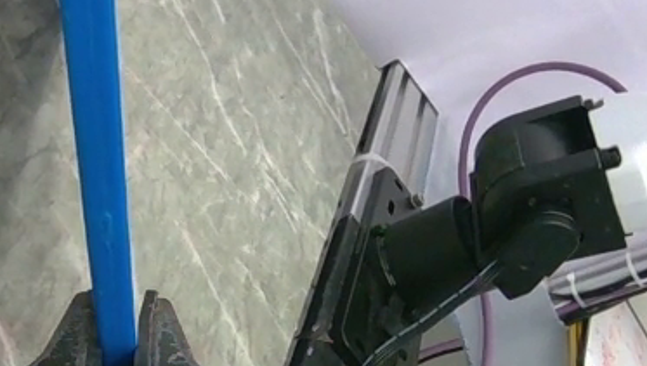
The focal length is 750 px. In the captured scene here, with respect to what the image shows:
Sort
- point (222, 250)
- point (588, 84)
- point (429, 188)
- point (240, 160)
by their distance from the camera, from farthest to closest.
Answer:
point (588, 84) > point (429, 188) > point (240, 160) > point (222, 250)

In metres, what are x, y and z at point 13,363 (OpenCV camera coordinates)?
(-0.109, 0.064, 0.247)

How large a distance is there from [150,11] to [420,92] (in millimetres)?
383

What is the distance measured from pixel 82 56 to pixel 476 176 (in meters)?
0.407

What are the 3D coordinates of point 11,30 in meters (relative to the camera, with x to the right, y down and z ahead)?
(-0.141, -0.070, 0.323)

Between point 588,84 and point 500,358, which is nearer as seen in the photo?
point 500,358

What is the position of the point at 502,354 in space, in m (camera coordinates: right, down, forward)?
(0.138, 0.137, 0.629)

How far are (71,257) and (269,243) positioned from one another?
0.487 ft

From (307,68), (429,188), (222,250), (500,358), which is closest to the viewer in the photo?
(222,250)

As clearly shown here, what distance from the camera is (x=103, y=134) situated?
83mm

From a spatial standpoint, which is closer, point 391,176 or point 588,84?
point 391,176

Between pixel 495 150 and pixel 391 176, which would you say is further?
pixel 391 176

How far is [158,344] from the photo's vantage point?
0.350ft

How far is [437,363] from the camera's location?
52.7 centimetres

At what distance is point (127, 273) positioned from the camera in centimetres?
9.8

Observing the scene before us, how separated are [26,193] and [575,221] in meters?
0.285

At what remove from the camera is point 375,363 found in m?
0.431

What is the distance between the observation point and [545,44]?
0.723 m

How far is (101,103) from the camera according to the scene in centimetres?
8.1

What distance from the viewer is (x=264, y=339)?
1.244ft

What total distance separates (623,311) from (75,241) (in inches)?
31.47

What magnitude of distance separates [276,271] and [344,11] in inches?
14.54

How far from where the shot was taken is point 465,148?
0.763 meters
